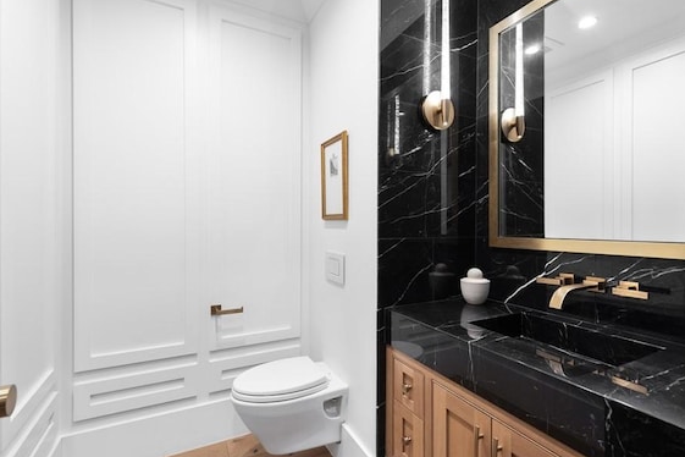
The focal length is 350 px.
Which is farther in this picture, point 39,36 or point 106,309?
point 106,309

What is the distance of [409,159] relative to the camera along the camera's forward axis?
5.28 ft

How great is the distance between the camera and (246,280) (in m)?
2.15

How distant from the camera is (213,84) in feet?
6.74

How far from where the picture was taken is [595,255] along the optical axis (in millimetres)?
1336

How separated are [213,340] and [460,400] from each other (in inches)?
58.0

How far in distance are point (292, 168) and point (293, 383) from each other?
128 centimetres

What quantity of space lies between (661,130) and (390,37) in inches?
42.9

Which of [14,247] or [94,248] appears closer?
[14,247]

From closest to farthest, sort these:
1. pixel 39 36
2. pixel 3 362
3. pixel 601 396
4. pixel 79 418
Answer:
pixel 601 396, pixel 3 362, pixel 39 36, pixel 79 418

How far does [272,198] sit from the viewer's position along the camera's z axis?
2.21 metres

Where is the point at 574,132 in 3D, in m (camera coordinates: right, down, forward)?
(0.97, -0.40, 1.43)

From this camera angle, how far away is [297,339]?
7.50 ft

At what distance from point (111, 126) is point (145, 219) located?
501 mm

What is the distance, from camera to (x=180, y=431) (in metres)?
1.96

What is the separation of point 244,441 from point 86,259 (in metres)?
1.34

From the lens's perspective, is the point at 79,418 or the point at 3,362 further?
the point at 79,418

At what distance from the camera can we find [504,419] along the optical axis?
1008 millimetres

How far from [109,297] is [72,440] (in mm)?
708

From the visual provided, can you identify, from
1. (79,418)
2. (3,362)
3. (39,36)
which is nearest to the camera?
(3,362)

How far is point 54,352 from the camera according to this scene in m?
1.65

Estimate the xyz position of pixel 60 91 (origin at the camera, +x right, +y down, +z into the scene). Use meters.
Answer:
(-1.36, -0.66, 1.72)

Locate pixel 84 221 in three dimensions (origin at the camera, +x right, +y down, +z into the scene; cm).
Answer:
(-129, -3, 177)
